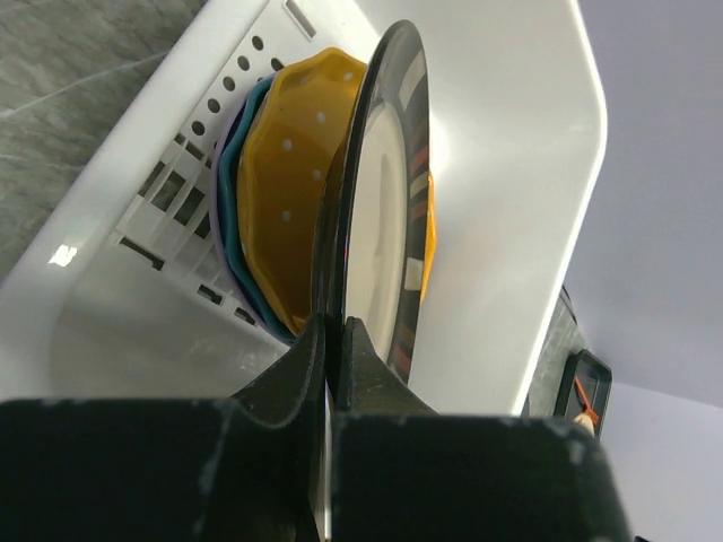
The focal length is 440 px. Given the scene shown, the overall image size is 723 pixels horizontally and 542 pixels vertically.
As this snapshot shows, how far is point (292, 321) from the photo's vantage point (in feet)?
0.82

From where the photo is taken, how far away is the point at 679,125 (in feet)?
1.34

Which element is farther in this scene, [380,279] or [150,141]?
[380,279]

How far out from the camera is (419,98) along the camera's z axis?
242 millimetres

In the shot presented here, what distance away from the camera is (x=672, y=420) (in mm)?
907

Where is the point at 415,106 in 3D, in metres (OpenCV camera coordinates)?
(0.030, -0.092, 0.244)

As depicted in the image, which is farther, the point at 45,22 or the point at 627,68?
the point at 627,68

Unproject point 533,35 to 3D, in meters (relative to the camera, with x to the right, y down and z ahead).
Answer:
(0.124, -0.170, 0.311)

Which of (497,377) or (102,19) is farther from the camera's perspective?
(497,377)

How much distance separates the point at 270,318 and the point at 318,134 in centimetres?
11.3

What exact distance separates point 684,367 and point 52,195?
989 millimetres

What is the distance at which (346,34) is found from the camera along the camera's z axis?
13.40 inches

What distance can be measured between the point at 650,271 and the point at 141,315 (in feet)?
2.17

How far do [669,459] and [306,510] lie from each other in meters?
1.08

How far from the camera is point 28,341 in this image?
0.329 feet

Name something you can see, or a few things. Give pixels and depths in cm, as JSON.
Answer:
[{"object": "bin", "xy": [508, 169], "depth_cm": 38.4}, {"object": "teal plate", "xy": [231, 232], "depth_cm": 23.6}, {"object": "orange dotted plate", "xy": [294, 169], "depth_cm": 25.4}]

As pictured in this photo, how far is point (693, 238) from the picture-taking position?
52.9 cm

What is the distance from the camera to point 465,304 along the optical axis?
343mm
